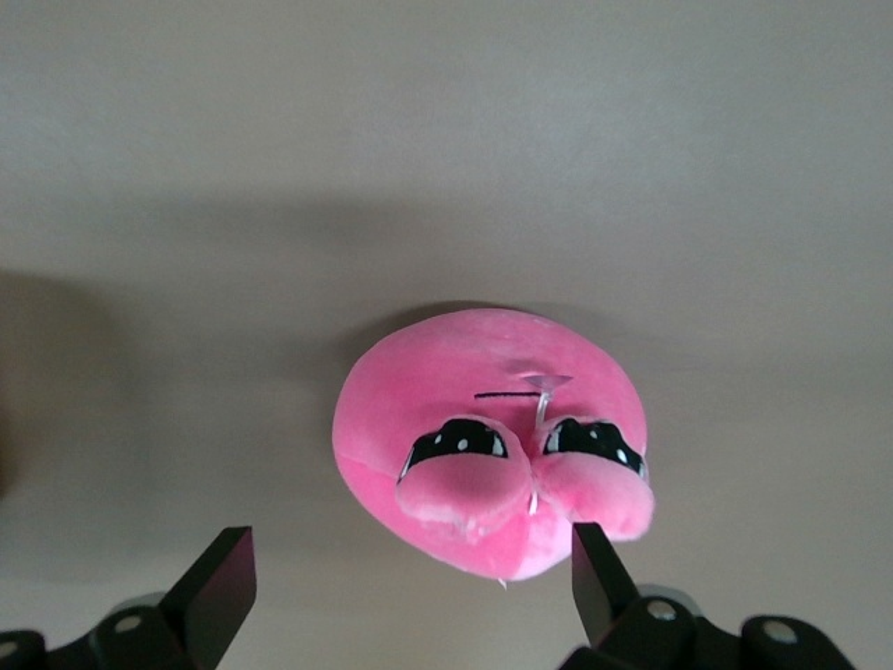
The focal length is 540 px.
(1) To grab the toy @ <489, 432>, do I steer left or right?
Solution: I'd say right.
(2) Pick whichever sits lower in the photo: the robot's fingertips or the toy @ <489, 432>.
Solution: The robot's fingertips are lower in the photo.
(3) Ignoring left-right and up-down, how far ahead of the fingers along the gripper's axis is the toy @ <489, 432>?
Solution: 0.070 meters or so.
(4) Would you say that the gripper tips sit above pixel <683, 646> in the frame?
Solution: Yes.
